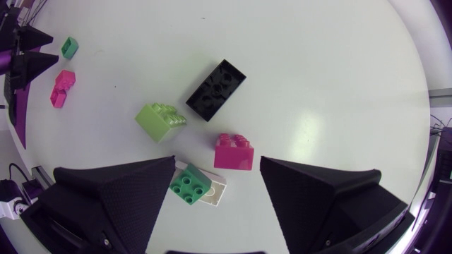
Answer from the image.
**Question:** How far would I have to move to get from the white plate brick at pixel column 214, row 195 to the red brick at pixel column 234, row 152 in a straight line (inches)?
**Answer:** I get 3.1 inches.

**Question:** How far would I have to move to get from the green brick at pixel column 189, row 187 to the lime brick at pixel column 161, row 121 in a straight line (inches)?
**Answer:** I get 2.8 inches.

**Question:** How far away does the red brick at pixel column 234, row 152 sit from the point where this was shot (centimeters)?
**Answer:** About 12.5 centimeters from the camera.

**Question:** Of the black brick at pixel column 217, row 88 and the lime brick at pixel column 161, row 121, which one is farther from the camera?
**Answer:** Looks like the black brick.

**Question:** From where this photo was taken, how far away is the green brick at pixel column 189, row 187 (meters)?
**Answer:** I'd say 0.148 meters.

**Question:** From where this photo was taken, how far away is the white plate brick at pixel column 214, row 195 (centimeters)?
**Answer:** 17.0 centimeters or so.

